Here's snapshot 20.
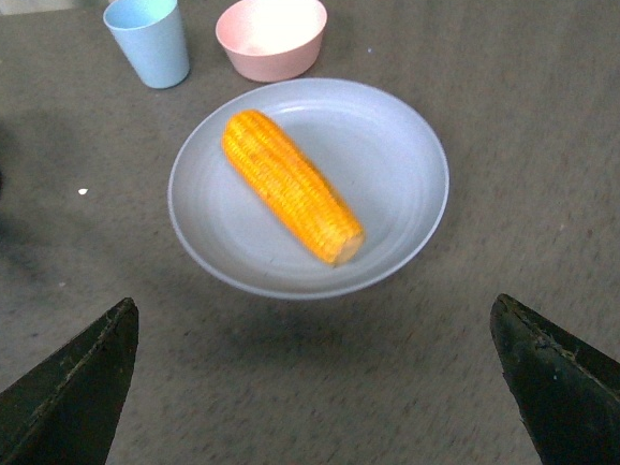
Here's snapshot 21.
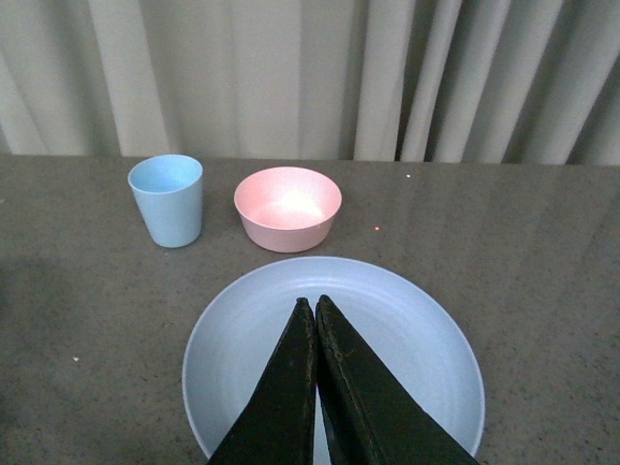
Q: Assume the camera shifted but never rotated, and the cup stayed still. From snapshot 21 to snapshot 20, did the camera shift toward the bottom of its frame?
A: Yes.
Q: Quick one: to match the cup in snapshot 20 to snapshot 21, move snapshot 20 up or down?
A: Down.
